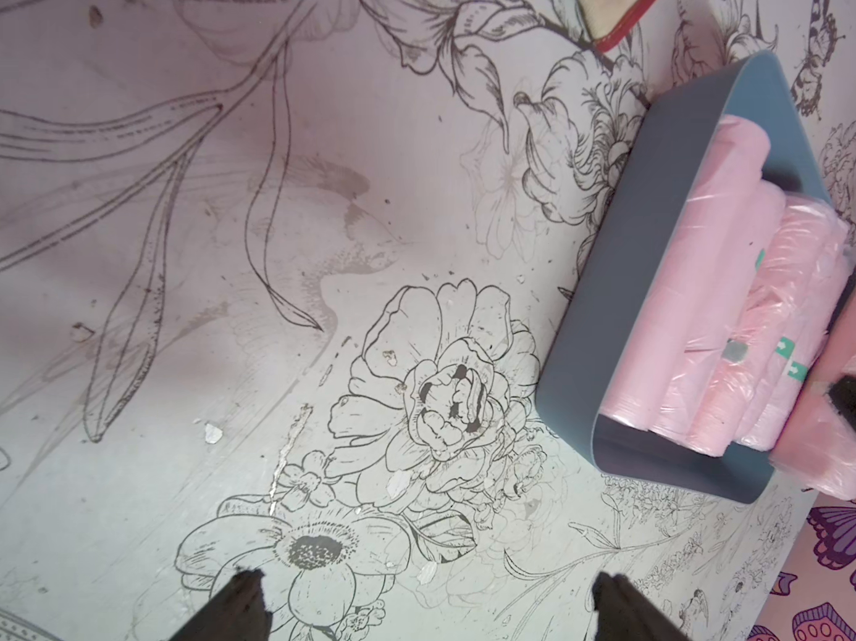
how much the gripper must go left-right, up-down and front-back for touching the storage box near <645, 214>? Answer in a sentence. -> In the tool frame, the storage box is offset from the fingertips by 95 millimeters right, 60 millimeters up and 133 millimeters forward.
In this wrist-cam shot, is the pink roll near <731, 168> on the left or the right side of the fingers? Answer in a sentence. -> The pink roll near <731, 168> lies to the gripper's right.
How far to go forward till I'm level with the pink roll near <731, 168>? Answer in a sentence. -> Only counting the approach direction, the pink roll near <731, 168> is forward of the fingertip plane by 128 millimeters.
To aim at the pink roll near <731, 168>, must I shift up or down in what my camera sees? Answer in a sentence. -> Pointing the TCP at the pink roll near <731, 168> means moving it in the image up.
